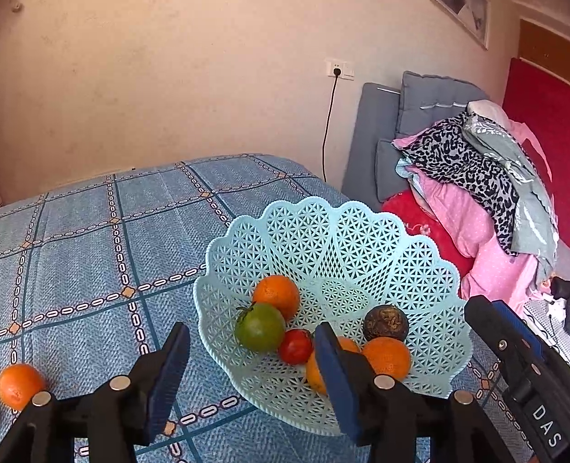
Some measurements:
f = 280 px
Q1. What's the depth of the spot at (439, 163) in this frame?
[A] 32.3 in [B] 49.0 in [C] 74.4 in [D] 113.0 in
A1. [B] 49.0 in

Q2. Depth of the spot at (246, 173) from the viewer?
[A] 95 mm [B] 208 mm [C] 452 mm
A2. [C] 452 mm

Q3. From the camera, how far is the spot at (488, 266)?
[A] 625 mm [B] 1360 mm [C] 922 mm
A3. [C] 922 mm

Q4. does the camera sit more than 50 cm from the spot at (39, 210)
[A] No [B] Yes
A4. [A] No

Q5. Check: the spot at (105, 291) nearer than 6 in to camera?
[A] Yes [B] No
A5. [B] No

